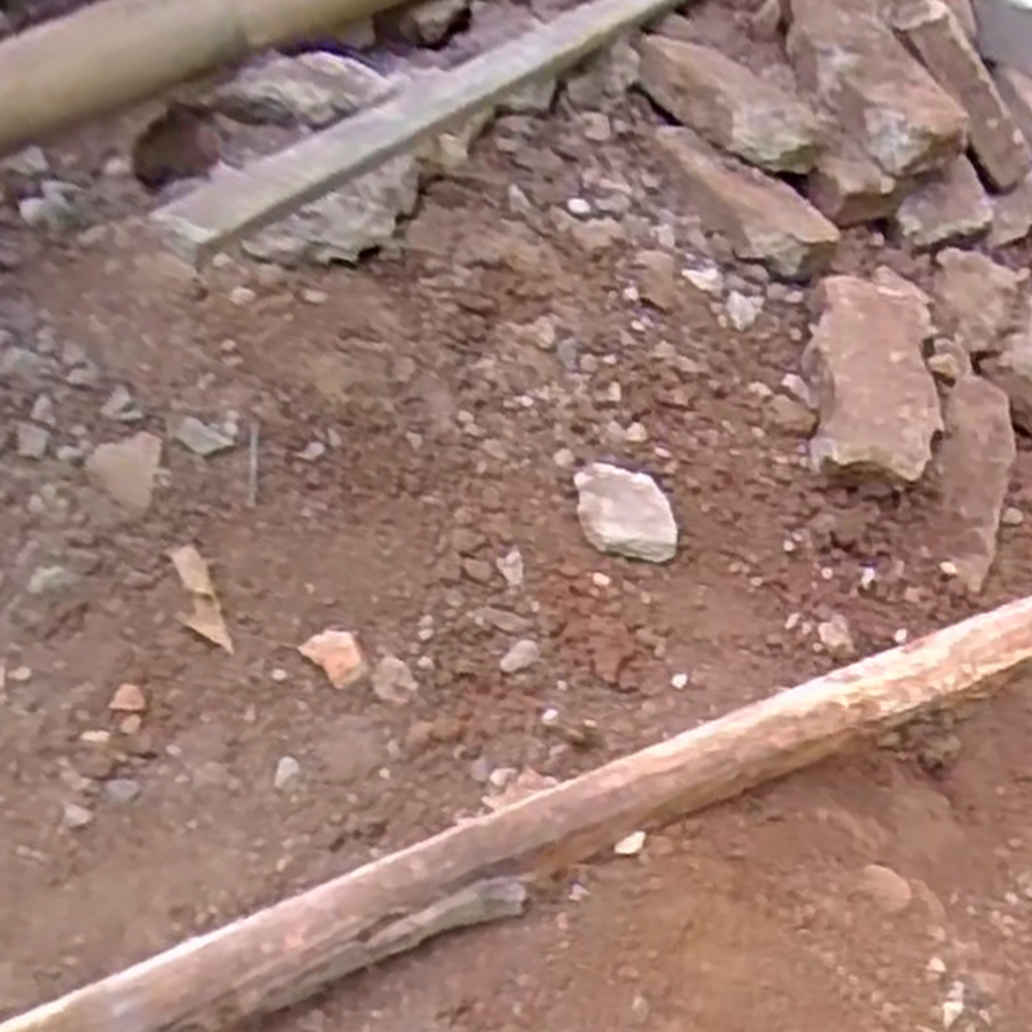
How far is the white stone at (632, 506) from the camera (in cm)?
105.4
